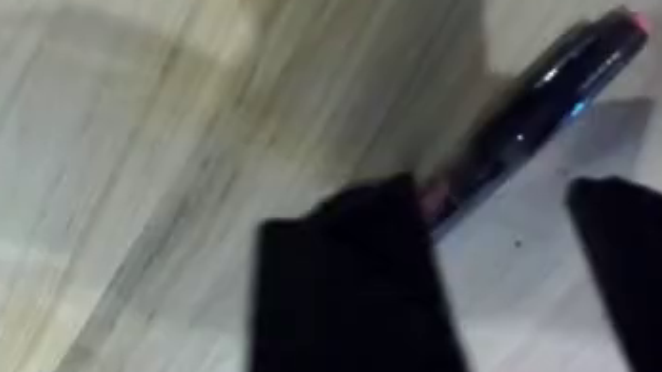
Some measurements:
sensor-to-black pen located at <533, 123> distance	0.193 m
camera-to-surface at <56, 172> distance	0.187 m
range to the surface at <336, 161>	0.199 m
sensor-to-surface at <227, 216> distance	0.203 m
camera range to the surface at <294, 14>	0.174 m
